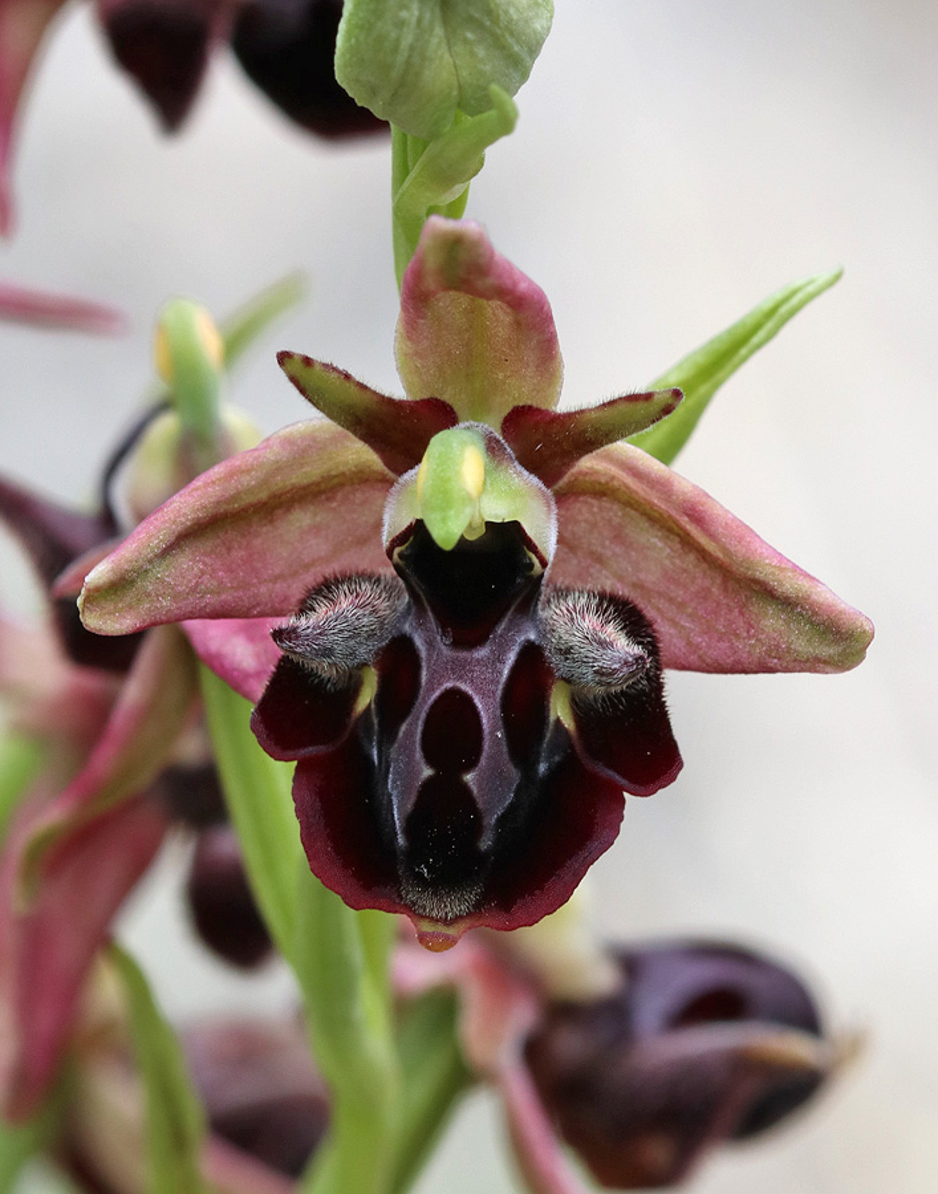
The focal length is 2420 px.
The image puts the flower labellum at 465,706 at a depth of 8 centimetres.
The z-distance from the camera to the pink petal at 698,572 is 8 centimetres.
